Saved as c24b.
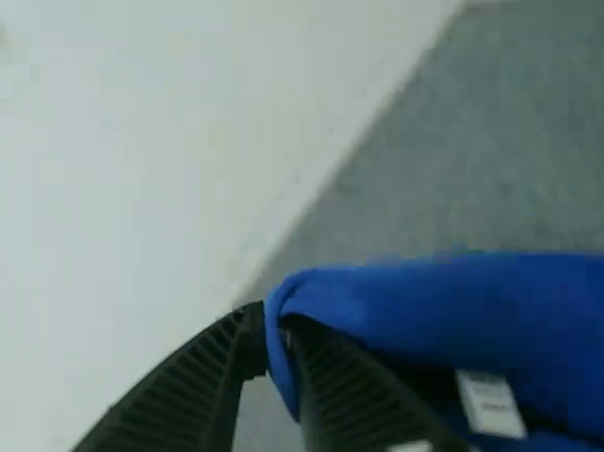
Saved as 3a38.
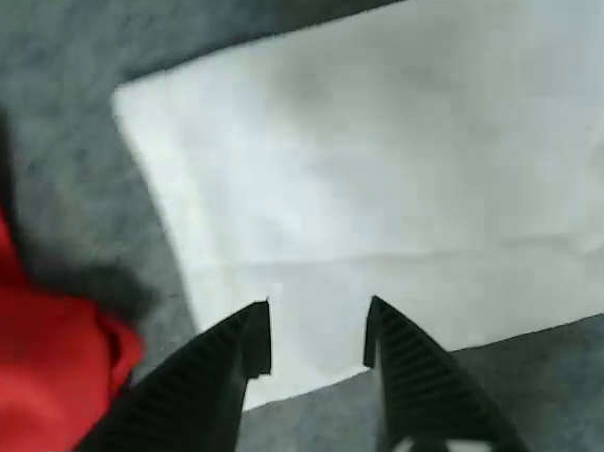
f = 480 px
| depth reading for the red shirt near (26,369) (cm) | 15.1 |
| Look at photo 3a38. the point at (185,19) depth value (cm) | 14.7 |
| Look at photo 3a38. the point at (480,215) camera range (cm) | 18.6 |
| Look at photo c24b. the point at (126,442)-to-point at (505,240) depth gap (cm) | 24.7 |
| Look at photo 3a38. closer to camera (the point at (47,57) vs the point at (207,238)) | point at (47,57) |
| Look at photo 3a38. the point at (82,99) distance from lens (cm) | 15.7 |
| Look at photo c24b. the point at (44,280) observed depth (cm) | 45.4 |
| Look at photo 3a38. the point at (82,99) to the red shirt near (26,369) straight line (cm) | 8.9 |
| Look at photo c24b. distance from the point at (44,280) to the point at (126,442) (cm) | 42.9 |
